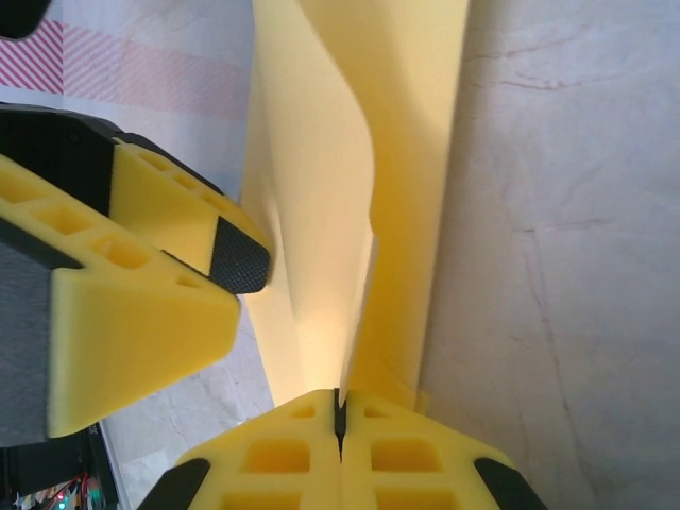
(1) Vertical offset of the yellow paper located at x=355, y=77 w.r.t. gripper axis, gripper frame.
Solution: up 2.6 in
(2) how far do I still have to push forward to be even with the yellow paper
Solution: 1.6 in
